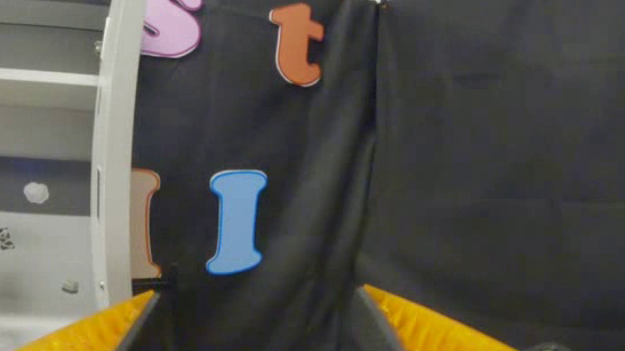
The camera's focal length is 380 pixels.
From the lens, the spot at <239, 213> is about 902 mm away.
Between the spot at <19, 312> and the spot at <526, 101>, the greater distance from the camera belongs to the spot at <526, 101>.
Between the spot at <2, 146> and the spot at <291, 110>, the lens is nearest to the spot at <2, 146>.
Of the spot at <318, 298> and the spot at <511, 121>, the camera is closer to the spot at <511, 121>.
